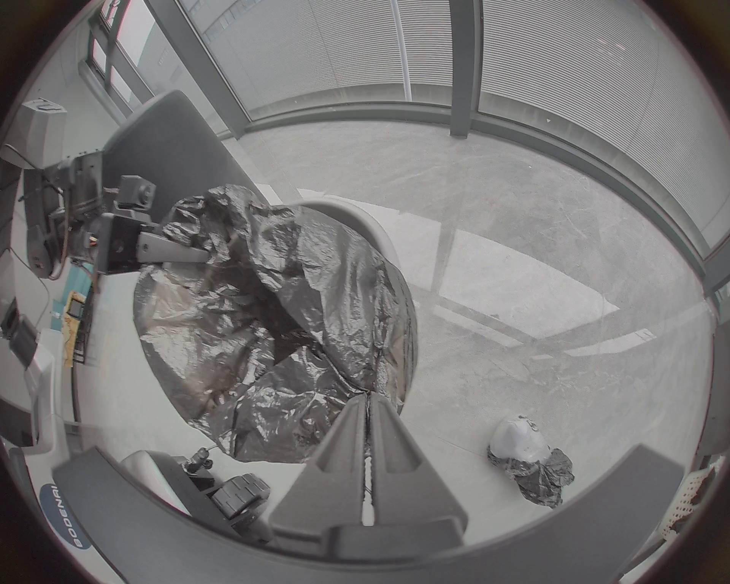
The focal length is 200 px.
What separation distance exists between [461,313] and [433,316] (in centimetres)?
5.5

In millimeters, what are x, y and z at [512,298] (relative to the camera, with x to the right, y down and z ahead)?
(287, 12, 329)

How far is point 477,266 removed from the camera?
37.0 centimetres

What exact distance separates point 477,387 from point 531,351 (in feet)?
0.41

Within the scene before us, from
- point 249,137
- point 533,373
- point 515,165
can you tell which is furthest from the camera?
point 249,137

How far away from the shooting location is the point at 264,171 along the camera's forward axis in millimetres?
717

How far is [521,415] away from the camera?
0.25m

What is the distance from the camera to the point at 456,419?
27.6cm

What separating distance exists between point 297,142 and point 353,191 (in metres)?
0.54

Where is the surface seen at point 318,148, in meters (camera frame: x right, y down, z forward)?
(-0.194, -0.599, 0.697)

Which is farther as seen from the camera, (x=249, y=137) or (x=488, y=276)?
(x=249, y=137)

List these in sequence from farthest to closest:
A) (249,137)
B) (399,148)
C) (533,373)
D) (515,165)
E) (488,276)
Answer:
1. (249,137)
2. (399,148)
3. (515,165)
4. (488,276)
5. (533,373)

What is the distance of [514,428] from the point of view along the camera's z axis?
0.24 m

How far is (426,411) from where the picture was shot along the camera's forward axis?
294 mm

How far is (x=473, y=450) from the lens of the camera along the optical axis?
0.807ft

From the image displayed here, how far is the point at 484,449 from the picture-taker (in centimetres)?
24.2

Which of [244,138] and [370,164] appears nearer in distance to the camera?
[370,164]

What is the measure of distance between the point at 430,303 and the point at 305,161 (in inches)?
27.96

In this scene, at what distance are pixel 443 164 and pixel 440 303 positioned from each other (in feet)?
1.45

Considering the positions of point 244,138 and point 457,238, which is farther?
point 244,138

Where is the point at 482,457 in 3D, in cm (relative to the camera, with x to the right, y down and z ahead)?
(19.7, 27.6, 23.7)

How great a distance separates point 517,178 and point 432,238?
0.35 meters

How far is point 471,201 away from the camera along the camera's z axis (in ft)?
1.42
